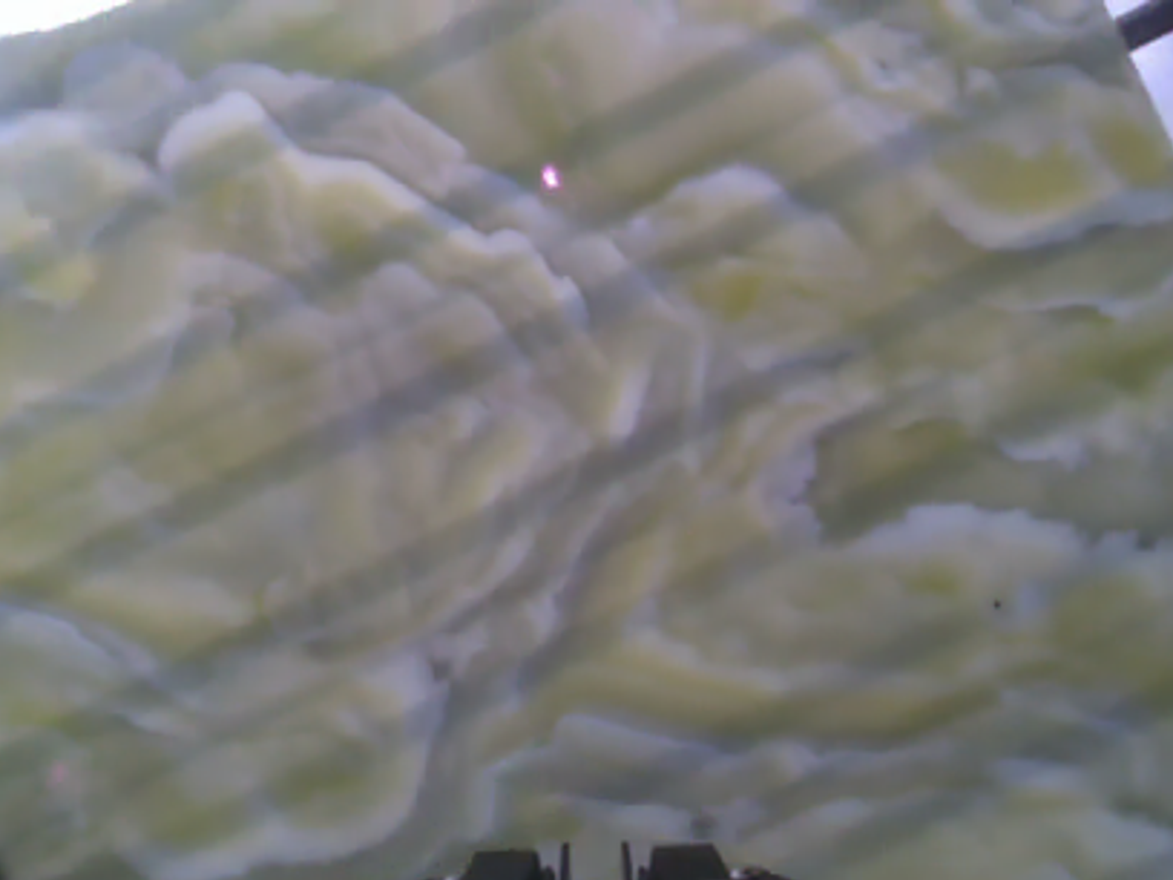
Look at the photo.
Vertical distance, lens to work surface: 13.4 in
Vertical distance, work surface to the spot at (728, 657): 0.0 in
